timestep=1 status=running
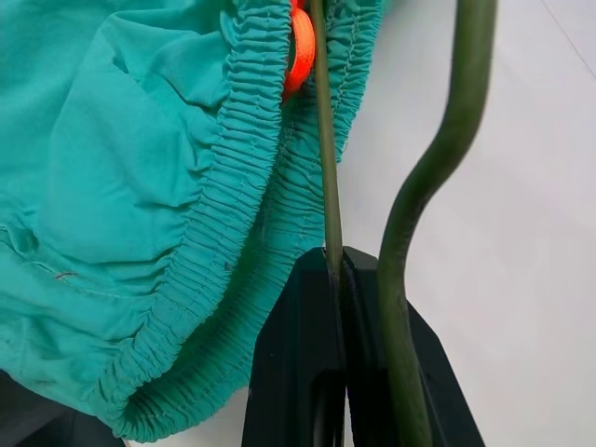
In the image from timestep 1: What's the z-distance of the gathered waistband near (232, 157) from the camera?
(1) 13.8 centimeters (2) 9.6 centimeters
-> 2
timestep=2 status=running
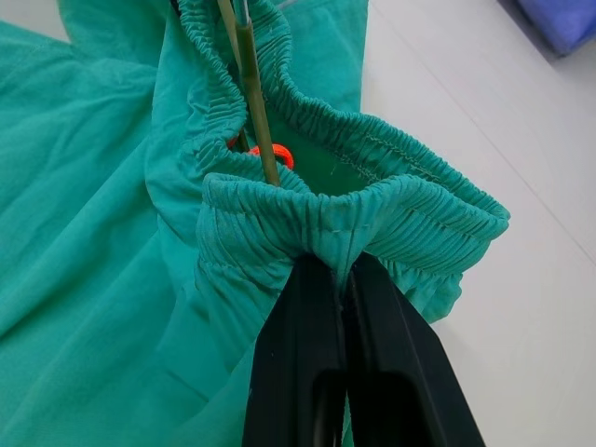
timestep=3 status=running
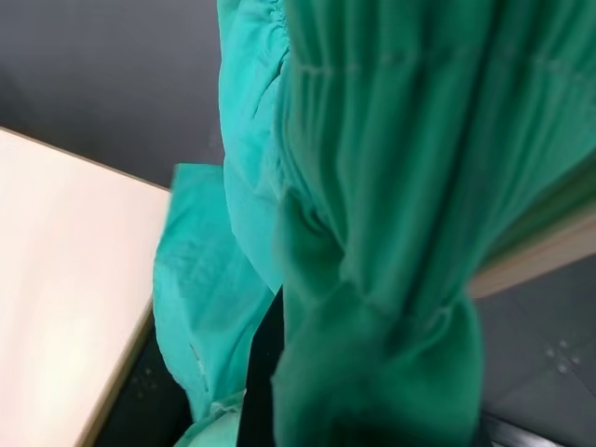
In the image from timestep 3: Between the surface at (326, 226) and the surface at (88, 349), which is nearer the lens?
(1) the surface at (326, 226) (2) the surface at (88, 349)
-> 1
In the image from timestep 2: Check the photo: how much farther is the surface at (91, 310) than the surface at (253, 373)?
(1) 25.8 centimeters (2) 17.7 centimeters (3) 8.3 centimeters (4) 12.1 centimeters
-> 3
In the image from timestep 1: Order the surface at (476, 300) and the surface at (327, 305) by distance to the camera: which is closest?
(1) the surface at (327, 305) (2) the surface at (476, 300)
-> 1
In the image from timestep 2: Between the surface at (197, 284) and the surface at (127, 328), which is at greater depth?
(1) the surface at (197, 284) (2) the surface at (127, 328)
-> 2
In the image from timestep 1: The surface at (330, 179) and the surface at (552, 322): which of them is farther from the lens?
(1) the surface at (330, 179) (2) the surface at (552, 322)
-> 2
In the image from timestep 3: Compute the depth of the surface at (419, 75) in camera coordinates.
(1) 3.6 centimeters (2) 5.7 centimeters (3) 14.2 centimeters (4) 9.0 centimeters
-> 2
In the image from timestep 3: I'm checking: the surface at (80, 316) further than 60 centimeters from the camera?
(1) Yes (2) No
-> 2
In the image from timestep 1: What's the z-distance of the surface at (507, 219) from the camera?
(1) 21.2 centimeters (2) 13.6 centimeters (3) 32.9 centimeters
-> 1
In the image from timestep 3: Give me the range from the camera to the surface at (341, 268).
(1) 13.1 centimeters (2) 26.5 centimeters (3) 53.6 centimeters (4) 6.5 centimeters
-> 4
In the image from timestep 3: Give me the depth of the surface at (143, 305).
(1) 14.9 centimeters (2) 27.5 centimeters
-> 2
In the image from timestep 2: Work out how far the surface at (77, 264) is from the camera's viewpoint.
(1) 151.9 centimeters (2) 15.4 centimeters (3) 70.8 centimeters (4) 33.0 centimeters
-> 2
